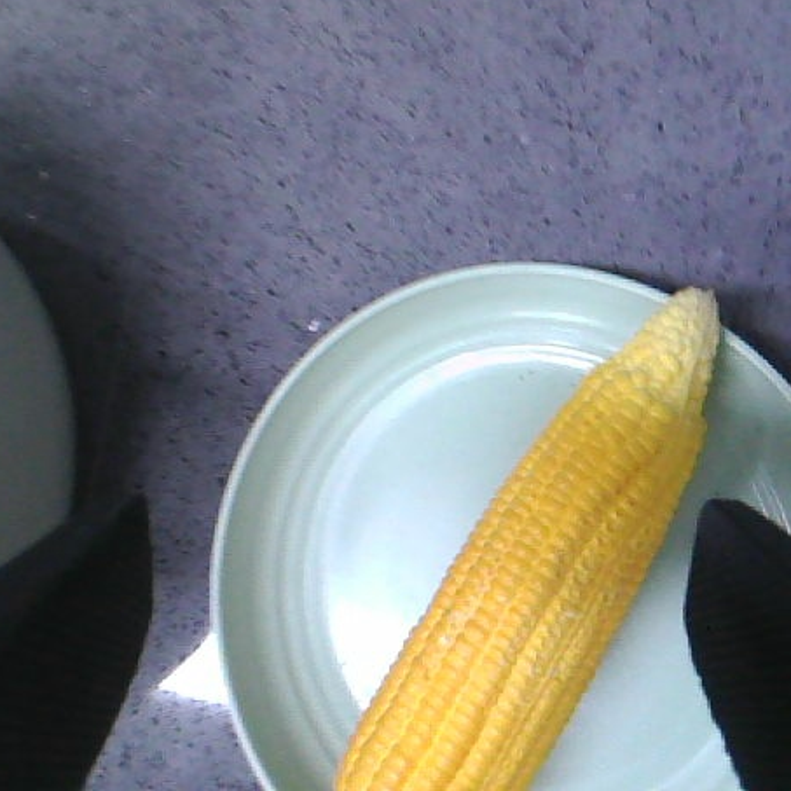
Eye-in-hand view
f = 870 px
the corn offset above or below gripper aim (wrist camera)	Down by 0.08 meters
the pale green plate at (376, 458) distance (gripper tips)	0.17 meters
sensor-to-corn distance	0.21 meters
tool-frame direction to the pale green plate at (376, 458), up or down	Down
